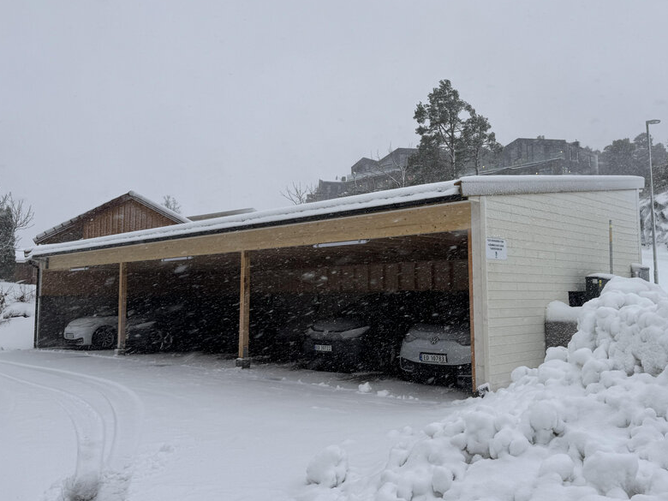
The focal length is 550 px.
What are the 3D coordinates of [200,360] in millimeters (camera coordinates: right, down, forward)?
(-2918, 2410, 12409)

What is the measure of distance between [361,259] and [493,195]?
18.4 feet

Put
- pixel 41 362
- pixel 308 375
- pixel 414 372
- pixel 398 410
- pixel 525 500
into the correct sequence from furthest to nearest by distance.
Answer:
pixel 41 362 > pixel 308 375 > pixel 414 372 > pixel 398 410 > pixel 525 500

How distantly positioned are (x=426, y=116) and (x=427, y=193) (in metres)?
28.2

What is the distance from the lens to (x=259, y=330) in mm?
14966

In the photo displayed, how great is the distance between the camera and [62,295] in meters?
16.7

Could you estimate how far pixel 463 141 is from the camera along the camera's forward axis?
32924 millimetres

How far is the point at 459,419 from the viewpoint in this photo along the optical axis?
407 cm

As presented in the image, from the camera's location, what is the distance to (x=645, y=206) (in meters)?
33.9

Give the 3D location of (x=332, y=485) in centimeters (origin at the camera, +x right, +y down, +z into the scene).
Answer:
(0, 165, 393)

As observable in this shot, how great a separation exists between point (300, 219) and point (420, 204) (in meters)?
2.39

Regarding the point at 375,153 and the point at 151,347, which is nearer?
the point at 151,347

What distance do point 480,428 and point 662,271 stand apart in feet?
69.9

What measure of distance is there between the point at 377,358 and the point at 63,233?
73.4 ft

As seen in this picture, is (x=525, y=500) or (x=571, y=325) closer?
(x=525, y=500)

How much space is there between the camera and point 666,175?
36.7 meters

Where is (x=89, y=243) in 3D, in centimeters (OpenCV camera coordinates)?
(-587, -18, 1361)

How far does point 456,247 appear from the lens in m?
10.2

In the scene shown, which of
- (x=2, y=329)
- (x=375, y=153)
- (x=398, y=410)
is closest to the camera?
(x=398, y=410)

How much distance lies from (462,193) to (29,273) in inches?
1351

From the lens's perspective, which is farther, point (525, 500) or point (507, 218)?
point (507, 218)

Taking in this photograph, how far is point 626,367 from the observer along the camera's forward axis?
4.25 meters

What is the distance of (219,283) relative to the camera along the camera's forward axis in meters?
17.2
